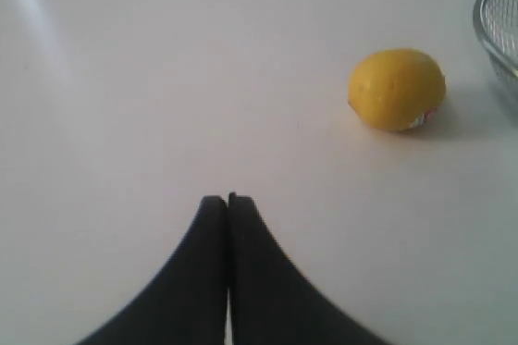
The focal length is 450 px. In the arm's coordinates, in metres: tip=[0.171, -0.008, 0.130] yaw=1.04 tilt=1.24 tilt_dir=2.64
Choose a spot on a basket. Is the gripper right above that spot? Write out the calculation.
Basket: at (499, 26)
Going straight down, the gripper lands: below the picture
Gap right in the picture: about 0.201 m
Gap up in the picture: about 0.236 m
Picture right, in the arm's axes = (cos(yaw), sin(yaw)) = (cos(1.04), sin(1.04)) = (0.506, 0.862)
Picture up, in the arm's axes = (-sin(yaw), cos(yaw)) = (-0.862, 0.506)
Move = gap right * picture right + gap up * picture up = 0.201 * (0.506, 0.862) + 0.236 * (-0.862, 0.506) = (-0.102, 0.293) m
New position = tip + move = (0.171, -0.008) + (-0.102, 0.293) = (0.069, 0.285) m
Distance to move = sqrt((-0.102)^2 + 0.293^2) = 0.310 m
Lined up (within 0.02 m)? 0.310 >= 0.02, so no
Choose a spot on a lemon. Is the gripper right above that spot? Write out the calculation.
Lemon: at (396, 90)
Going straight down, the gripper lands: below the picture
Gap right in the picture: about 0.103 m
Gap up in the picture: about 0.161 m
Picture right, in the arm's axes = (cos(yaw), sin(yaw)) = (cos(1.04), sin(1.04)) = (0.506, 0.862)
Picture up, in the arm's axes = (-sin(yaw), cos(yaw)) = (-0.862, 0.506)
Move = gap right * picture right + gap up * picture up = 0.103 * (0.506, 0.862) + 0.161 * (-0.862, 0.506) = (-0.087, 0.170) m
New position = tip + move = (0.171, -0.008) + (-0.087, 0.170) = (0.084, 0.162) m
Distance to move = sqrt((-0.087)^2 + 0.170^2) = 0.191 m
Lined up (within 0.02 m)? 0.191 >= 0.02, so no
